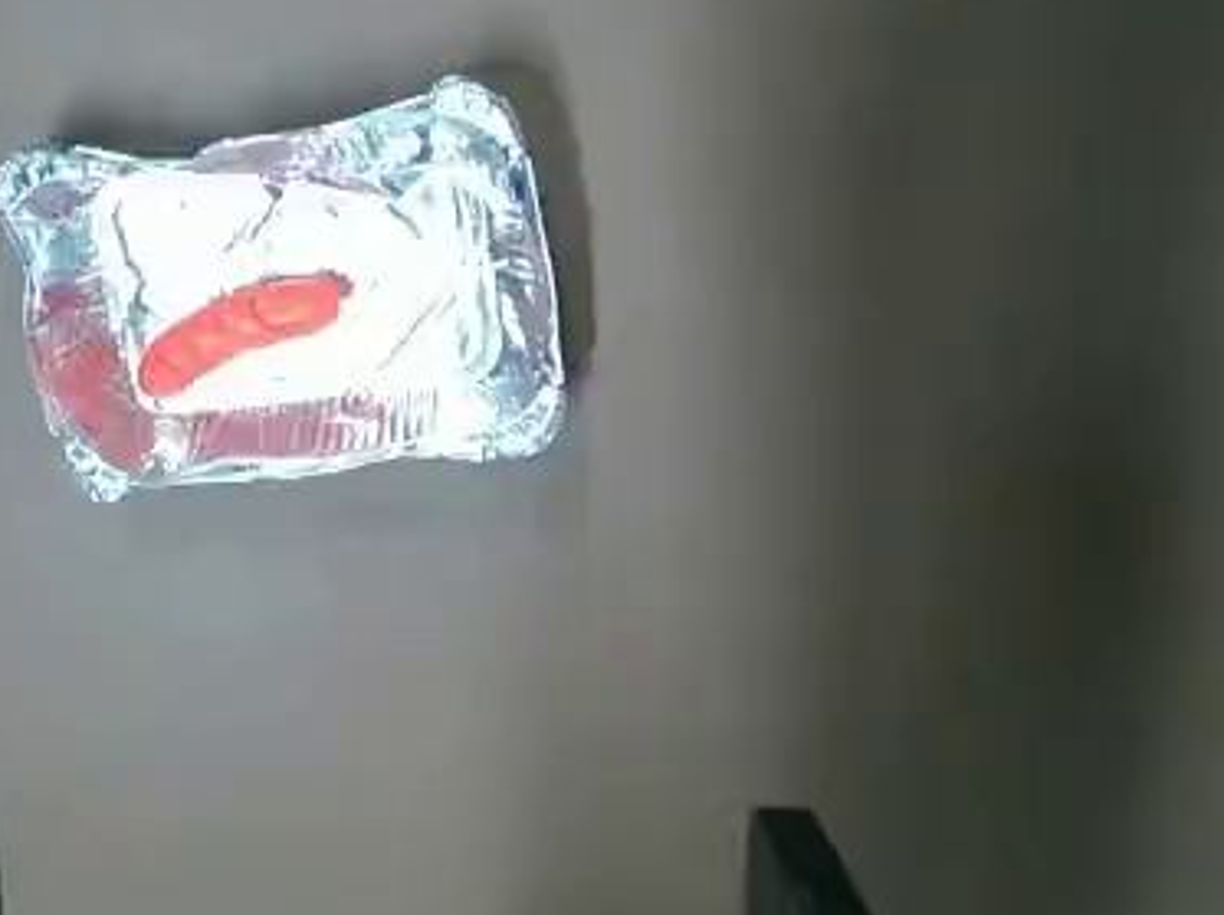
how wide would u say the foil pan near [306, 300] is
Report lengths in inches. about 5.8 inches
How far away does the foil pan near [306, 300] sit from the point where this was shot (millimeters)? about 561 millimeters
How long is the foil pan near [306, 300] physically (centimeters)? about 22.8 centimeters
